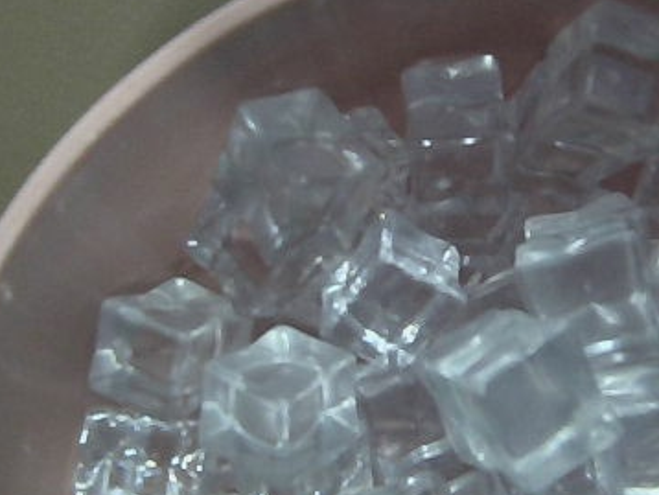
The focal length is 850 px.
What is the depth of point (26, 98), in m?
0.215
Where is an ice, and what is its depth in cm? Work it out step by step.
Position in the image: (161, 337)
Opposite edges: (132, 407), (194, 284)
Size in the image = sqrt((194 - 132)^2 + (407 - 284)^2) = 138 px
Actual size ≈ 2.7 cm
Distance from the camera = focal length * actual size / size in the image = 850 * 2.7 / 138 = 16.6 cm
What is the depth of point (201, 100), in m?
0.135
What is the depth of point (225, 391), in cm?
16.4
